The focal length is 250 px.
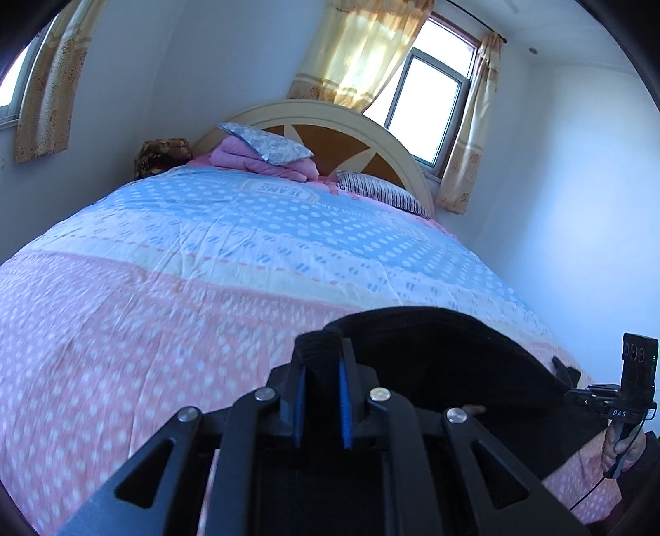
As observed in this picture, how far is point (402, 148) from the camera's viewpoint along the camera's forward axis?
1.581 m

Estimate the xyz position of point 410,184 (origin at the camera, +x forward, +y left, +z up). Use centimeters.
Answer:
(172.9, -66.7, 73.3)

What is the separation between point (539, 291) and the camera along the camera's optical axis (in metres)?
1.345

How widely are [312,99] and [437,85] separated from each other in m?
1.071

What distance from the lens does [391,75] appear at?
52.47 inches

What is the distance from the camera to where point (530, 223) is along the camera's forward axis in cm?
148.0

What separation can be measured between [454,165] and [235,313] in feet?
6.616

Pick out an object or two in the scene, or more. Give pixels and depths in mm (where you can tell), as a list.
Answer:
- folded pink blanket (256,158): 1136 mm
- striped pillow (383,191): 1474 mm
- black knit pants (433,354)

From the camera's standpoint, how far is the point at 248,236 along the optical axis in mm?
514

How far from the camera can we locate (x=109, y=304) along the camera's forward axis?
0.761ft

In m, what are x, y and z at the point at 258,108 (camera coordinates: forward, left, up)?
(1.381, 0.434, 1.180)

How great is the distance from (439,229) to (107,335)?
1539 mm

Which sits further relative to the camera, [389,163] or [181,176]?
[389,163]

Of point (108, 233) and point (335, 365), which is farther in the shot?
point (108, 233)

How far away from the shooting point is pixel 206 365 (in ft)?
0.746

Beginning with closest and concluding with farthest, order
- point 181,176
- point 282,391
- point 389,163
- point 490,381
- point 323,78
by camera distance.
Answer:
point 282,391
point 490,381
point 181,176
point 323,78
point 389,163

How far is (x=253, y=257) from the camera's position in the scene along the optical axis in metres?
0.442

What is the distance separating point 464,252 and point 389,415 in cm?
123.1
